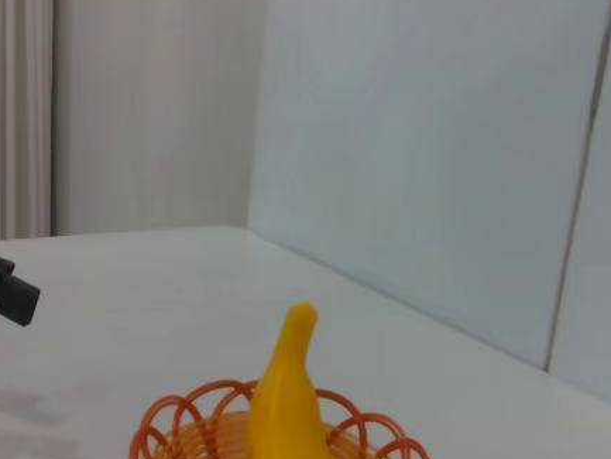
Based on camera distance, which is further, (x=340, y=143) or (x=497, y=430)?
(x=340, y=143)

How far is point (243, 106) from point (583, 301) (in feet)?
2.59

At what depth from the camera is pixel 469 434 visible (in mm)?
477

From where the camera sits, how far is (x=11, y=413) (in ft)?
1.47

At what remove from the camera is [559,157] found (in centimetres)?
56.9

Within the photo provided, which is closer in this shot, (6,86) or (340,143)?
(340,143)

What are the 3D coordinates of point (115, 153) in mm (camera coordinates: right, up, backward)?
(-390, 156, -1736)

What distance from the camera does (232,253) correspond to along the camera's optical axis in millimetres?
799

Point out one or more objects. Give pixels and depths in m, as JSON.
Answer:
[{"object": "basket", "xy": [181, 458], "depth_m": 0.364}]

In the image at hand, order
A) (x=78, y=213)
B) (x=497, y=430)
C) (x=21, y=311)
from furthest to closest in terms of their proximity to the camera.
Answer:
(x=78, y=213)
(x=497, y=430)
(x=21, y=311)

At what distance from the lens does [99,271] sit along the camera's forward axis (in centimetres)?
70.2

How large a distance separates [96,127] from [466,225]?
1331 millimetres

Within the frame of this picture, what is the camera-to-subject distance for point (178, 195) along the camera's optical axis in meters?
1.49

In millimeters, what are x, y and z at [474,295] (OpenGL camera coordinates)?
(125, -49, -636)

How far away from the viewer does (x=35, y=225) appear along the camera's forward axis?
7.136 feet

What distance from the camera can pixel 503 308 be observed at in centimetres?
61.4

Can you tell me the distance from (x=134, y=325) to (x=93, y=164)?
52.41 inches
